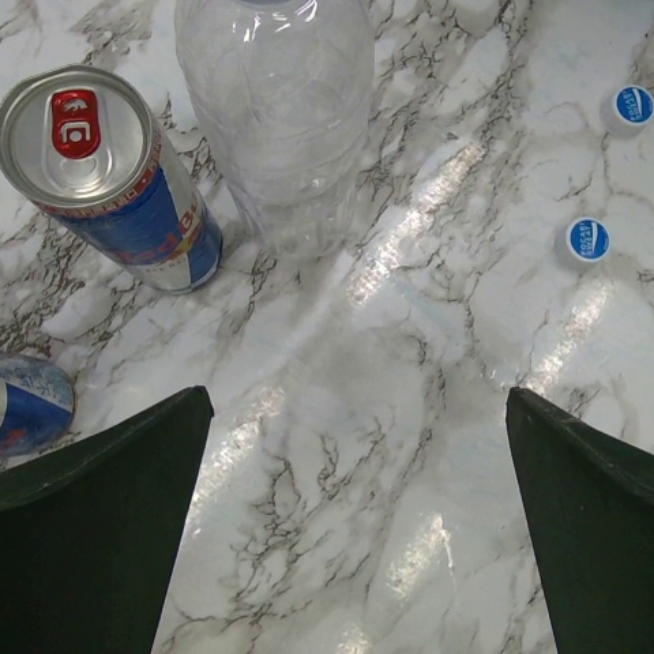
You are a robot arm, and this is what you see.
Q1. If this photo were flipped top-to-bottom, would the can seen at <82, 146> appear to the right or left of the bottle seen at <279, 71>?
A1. Left.

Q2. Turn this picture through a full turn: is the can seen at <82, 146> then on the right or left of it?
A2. Left.

